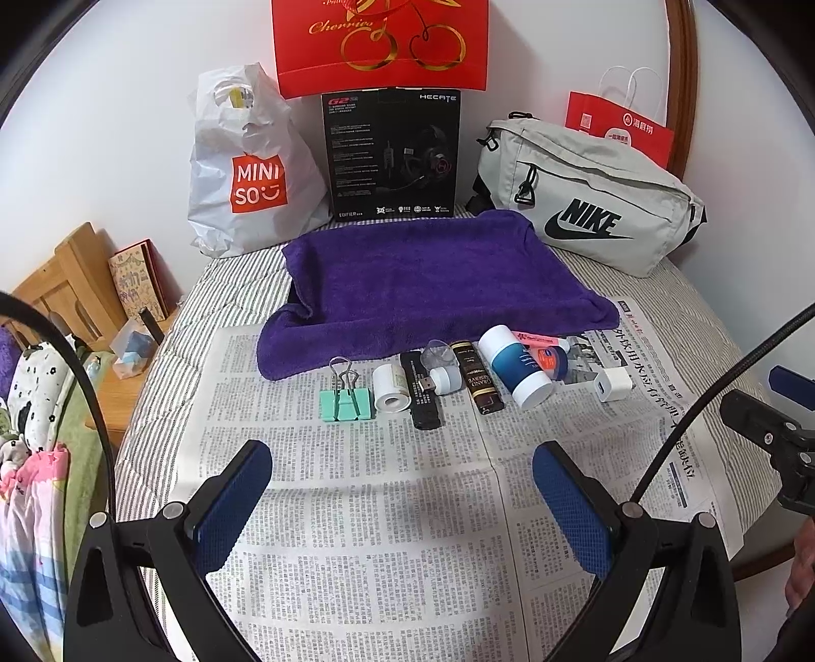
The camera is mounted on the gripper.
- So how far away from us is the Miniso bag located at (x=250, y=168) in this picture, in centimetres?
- Around 34.4 cm.
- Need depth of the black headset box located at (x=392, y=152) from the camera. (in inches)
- Estimated at 16.4 in.
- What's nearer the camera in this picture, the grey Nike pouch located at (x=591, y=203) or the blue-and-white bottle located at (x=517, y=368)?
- The blue-and-white bottle.
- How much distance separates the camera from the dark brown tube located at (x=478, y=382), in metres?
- I'd say 0.267 m.
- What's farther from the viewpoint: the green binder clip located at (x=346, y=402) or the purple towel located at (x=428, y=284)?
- The purple towel is more distant.
